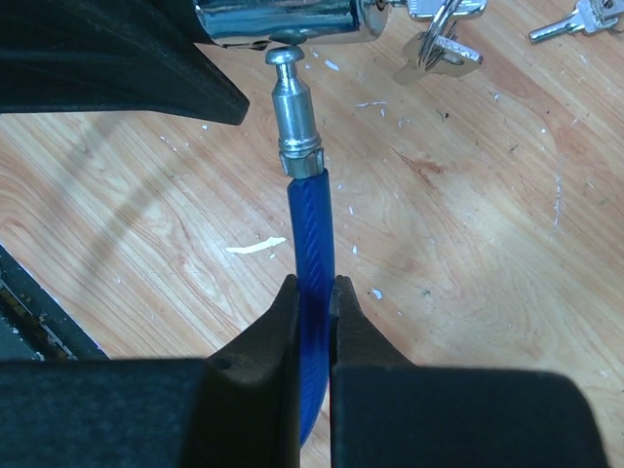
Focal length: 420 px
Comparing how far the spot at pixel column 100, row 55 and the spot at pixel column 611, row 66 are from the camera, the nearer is the spot at pixel column 100, row 55.
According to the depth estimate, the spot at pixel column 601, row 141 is 0.20 m from the camera.
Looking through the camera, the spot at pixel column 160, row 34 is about 0.10 m away.
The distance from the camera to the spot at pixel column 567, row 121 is 0.20 m.
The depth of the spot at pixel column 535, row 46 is 0.21 m.
